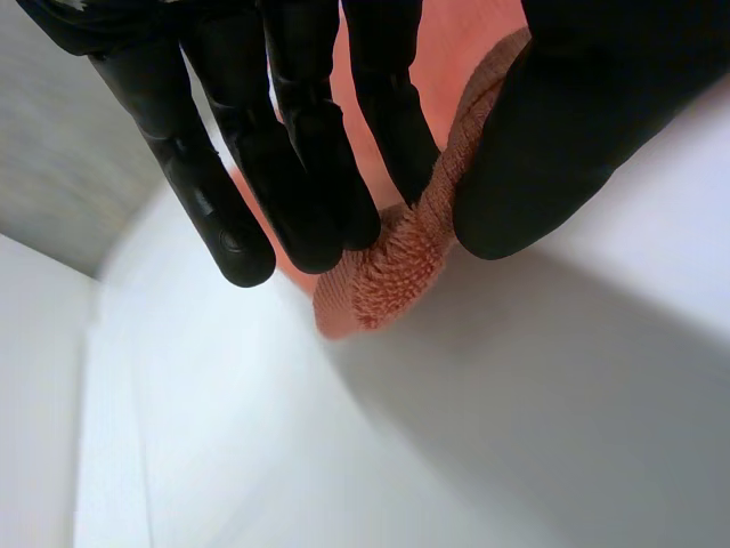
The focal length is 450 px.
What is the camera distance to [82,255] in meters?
0.59

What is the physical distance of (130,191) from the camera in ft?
1.92

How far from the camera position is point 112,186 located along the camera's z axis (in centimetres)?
57.3

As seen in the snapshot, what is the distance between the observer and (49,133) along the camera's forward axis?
51.3 cm

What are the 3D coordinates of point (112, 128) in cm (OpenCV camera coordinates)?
(-31.0, -18.2, 54.2)

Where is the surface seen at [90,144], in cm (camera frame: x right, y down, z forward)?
(-33.4, -16.2, 53.9)

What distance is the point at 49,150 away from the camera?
52.0cm

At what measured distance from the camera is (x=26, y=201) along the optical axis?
1.748 ft

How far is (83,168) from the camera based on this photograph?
1.793 ft

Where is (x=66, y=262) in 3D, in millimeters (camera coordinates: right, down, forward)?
(-392, -21, 582)

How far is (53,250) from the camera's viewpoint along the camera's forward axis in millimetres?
571

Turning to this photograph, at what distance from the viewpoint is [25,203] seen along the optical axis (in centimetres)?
53.3
